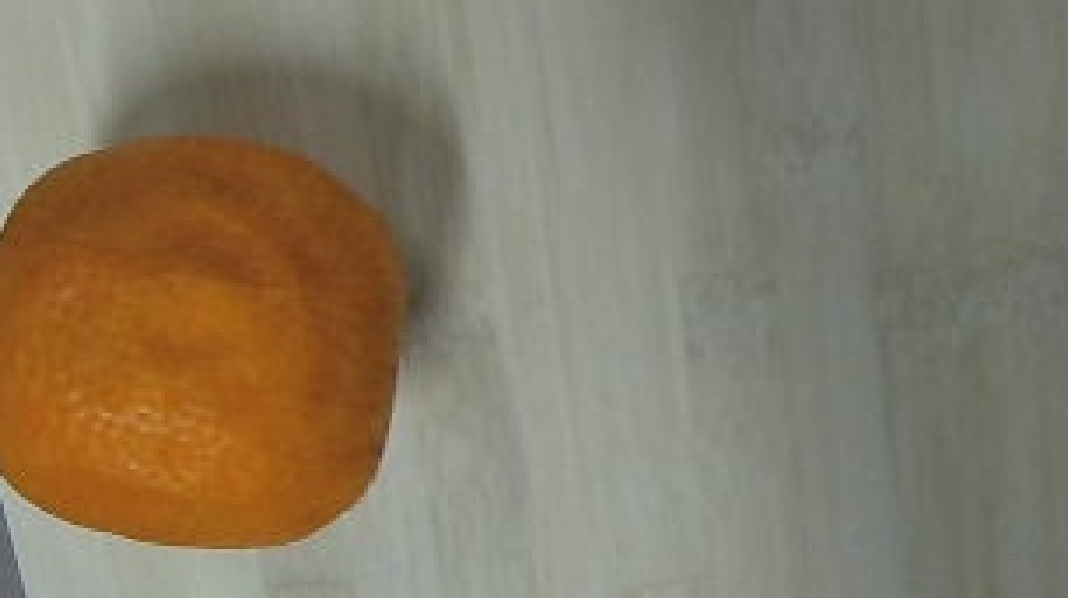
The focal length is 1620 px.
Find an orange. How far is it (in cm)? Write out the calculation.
Position in the image: (187, 309)
Edges: (152, 541), (219, 137)
Span in pixels = √((219 - 152)² + (541 - 137)²) = 410 px
Physical span ≈ 6.9 cm
Depth = focal length · physical span / span in pixels = 1620 · 6.9 / 410 = 27.3 cm
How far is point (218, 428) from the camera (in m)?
0.260
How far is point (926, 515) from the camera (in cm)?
32.9
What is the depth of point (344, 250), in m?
0.278
